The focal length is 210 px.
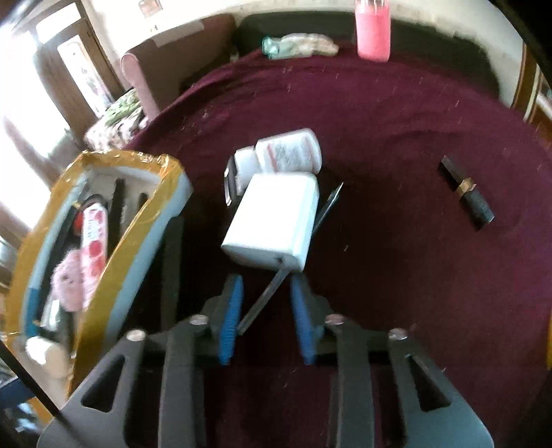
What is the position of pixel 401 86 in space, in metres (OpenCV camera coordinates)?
(0.210, -0.218, 0.226)

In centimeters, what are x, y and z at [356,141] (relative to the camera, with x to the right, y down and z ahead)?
(8.5, -8.0, 17.4)

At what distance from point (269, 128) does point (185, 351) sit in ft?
0.68

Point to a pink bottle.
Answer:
[374, 31]

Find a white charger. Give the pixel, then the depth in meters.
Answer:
(272, 220), 0.112 meters

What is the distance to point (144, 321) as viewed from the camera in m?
0.12

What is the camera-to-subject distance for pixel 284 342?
0.348 feet

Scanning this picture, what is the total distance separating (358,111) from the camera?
19.9 cm

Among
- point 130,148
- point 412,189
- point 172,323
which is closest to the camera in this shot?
point 172,323

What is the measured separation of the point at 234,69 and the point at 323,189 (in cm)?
34.3

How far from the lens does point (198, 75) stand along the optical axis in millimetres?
1049

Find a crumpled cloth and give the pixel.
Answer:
[300,43]

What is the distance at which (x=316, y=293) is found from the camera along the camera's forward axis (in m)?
0.12

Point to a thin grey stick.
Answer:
(272, 289)

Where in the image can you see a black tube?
(467,194)

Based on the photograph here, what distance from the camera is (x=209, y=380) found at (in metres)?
0.10

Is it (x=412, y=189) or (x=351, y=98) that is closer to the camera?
(x=412, y=189)

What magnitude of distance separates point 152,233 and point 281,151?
0.334ft

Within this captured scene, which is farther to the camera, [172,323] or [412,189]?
[412,189]

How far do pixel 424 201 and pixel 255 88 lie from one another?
27.0 cm

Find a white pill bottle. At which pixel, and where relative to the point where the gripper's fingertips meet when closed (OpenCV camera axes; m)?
(286, 155), offset (0.012, -0.082, 0.000)

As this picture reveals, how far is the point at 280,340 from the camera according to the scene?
0.11 metres

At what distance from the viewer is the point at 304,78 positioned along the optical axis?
0.26 meters
